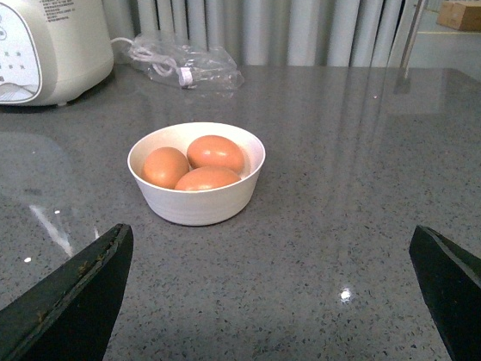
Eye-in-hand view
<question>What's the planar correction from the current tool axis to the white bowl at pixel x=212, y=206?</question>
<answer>It's 2.8cm to the left and 9.5cm down in the gripper's frame.</answer>
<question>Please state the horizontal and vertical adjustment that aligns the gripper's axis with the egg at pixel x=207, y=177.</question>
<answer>In the gripper's own frame, pointing the fingers straight at the egg at pixel x=207, y=177 calls for a shift of 3.2cm to the left and 7.9cm down.</answer>
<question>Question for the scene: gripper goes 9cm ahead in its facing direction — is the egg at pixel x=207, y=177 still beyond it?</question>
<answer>yep</answer>
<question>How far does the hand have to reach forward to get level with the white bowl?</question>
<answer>Approximately 13.5cm.</answer>
